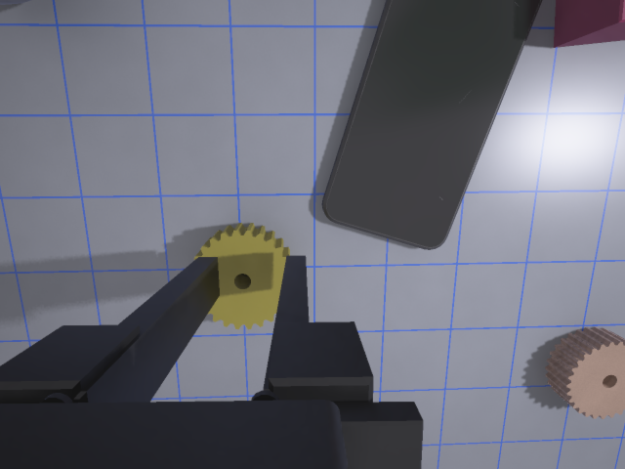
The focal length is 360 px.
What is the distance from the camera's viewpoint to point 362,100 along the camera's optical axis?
17.7 centimetres

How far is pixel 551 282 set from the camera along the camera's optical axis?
21.6 cm

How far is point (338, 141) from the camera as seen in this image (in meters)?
0.19

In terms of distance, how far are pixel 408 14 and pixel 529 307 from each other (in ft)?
0.57

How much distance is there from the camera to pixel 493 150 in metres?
0.20

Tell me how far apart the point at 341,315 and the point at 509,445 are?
14.7 cm

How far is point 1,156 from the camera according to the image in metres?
0.18

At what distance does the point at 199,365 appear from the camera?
212 mm

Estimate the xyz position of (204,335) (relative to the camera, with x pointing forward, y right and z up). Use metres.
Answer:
(0.208, -0.063, -0.059)

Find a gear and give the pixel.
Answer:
[253,262]

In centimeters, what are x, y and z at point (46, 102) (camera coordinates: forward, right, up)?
(17.4, -13.1, 6.5)

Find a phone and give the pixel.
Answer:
(424, 114)

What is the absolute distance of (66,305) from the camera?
0.20m

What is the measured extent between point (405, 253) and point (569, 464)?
19.1 centimetres

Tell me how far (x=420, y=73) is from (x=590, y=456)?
0.892 ft

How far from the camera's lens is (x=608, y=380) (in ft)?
0.71
